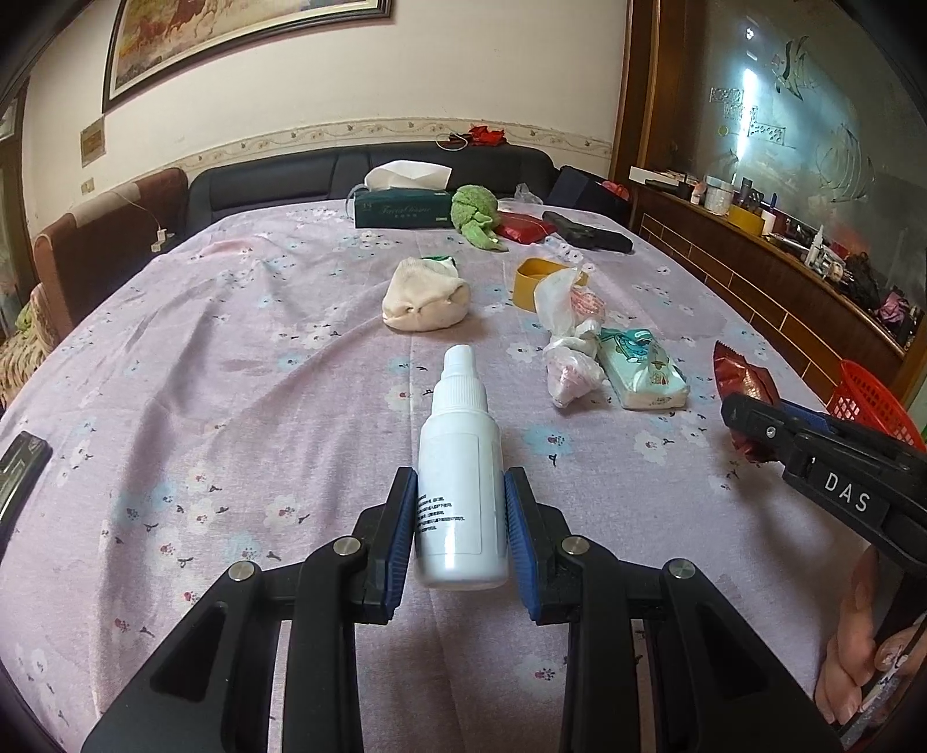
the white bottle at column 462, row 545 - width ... 1.1 inches
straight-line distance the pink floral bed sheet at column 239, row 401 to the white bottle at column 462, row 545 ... 6.8 inches
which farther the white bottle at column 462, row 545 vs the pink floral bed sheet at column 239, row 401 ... the pink floral bed sheet
